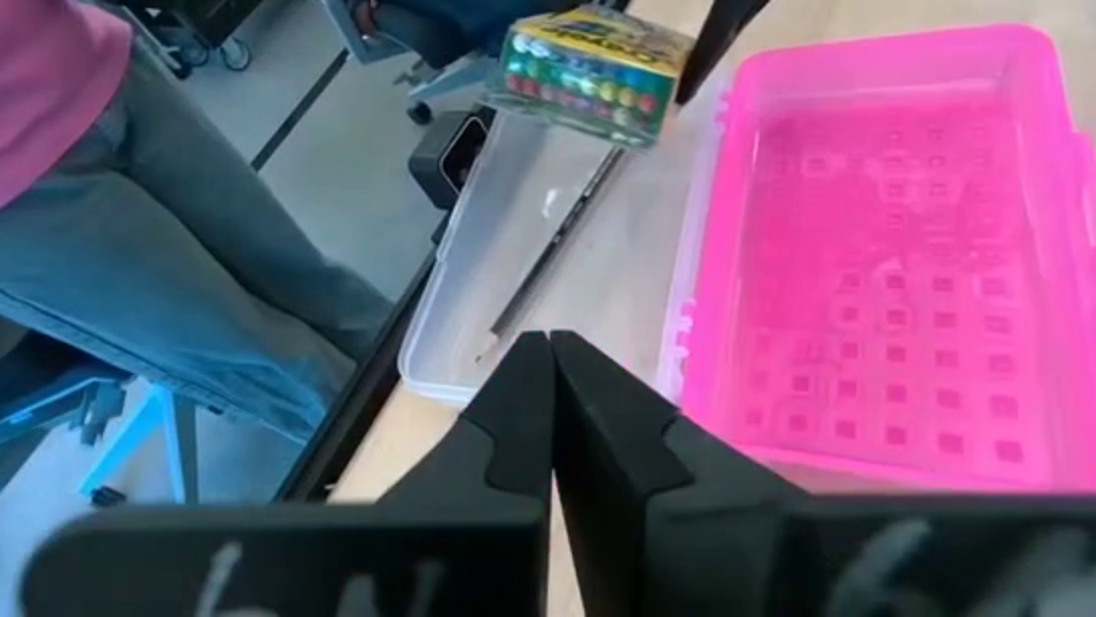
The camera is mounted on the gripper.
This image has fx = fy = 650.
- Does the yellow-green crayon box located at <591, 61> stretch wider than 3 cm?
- yes
